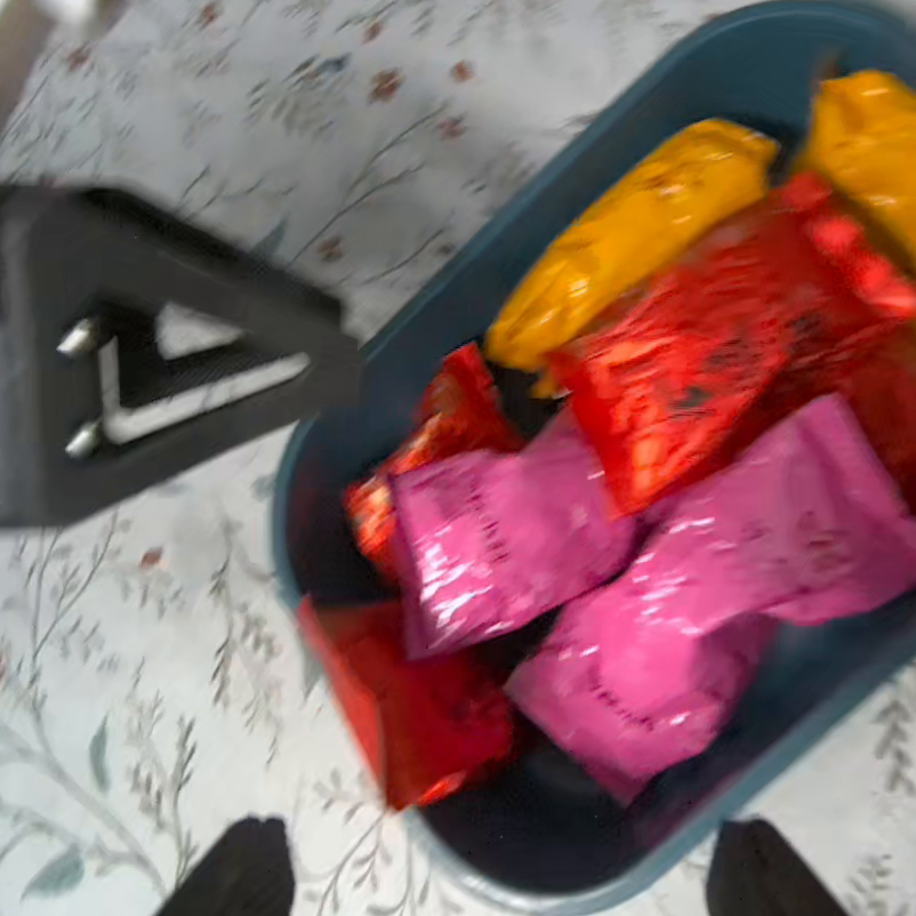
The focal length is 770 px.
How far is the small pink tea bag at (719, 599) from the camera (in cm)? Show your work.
Real span ~ 12.5 cm
Edge pixels: (542, 730), (889, 475)
Span in the image = sqrt((889 - 542)**2 + (730 - 475)**2) = 431 px
Distance = focal length * real span / span in the image = 770 * 12.5 / 431 = 22.3 cm
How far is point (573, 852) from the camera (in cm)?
22.0
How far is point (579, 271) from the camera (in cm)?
24.2
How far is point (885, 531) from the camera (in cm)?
20.8
